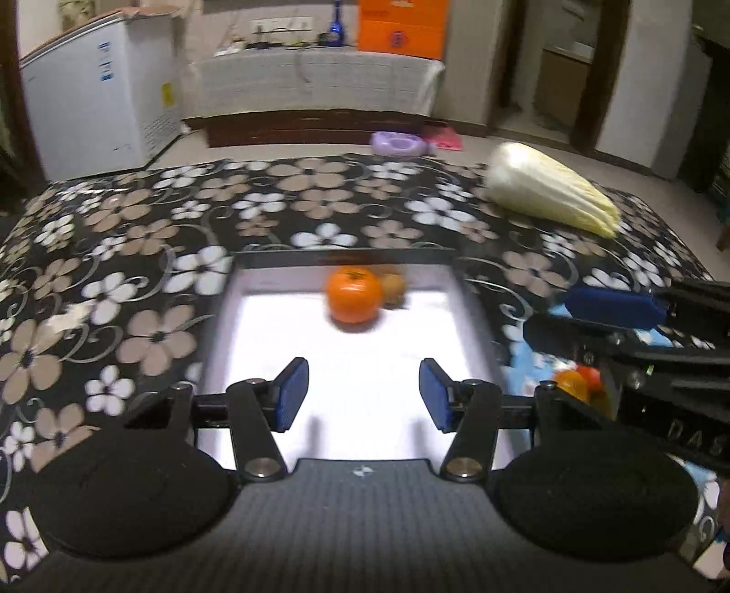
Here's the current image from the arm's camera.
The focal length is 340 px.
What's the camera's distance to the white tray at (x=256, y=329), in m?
0.248

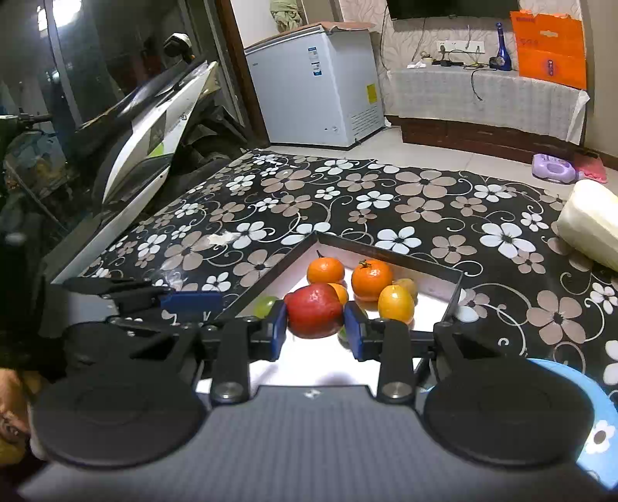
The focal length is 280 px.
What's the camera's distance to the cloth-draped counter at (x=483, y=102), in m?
1.266

